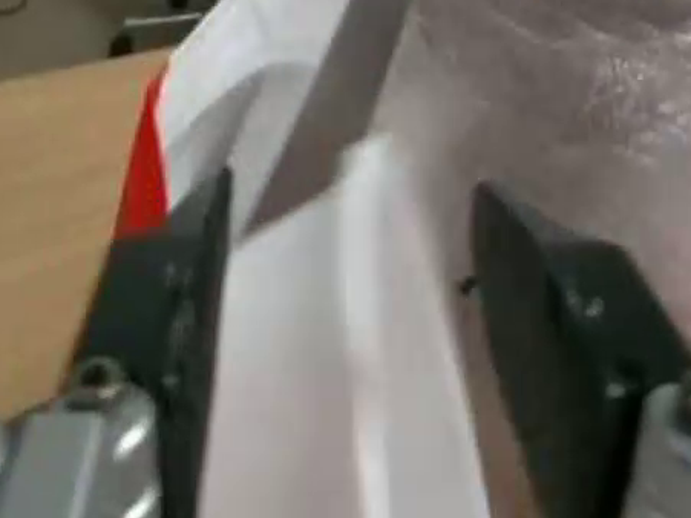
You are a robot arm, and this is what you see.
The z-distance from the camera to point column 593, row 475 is nine centimetres.
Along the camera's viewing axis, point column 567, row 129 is twenty-eight centimetres out.
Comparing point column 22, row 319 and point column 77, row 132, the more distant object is point column 77, row 132.
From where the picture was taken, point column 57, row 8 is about two hundred thirty-two centimetres away.
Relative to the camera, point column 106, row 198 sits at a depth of fifty-eight centimetres.
